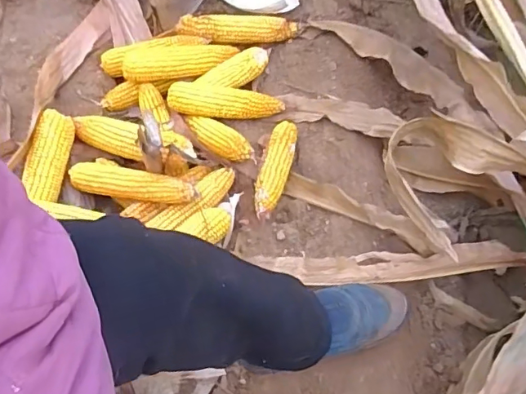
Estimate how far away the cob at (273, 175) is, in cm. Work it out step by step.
Edge pixels: (289, 120), (259, 218)
True span ≈ 15.5 cm
Span in pixels = √((289 − 259)² + (218 − 120)²) = 102 px
Focal length ≈ 510 px
Distance from the camera = focal length × true span / span in pixels = 510 × 15.5 / 102 = 77.5 cm
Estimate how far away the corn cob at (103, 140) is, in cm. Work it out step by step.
Edge pixels: (75, 128), (138, 143)
True span ≈ 10.7 cm
Span in pixels = √((138 − 75)² + (143 − 128)²) = 65 px
Distance from the camera = focal length × true span / span in pixels = 510 × 10.7 / 65 = 84.0 cm
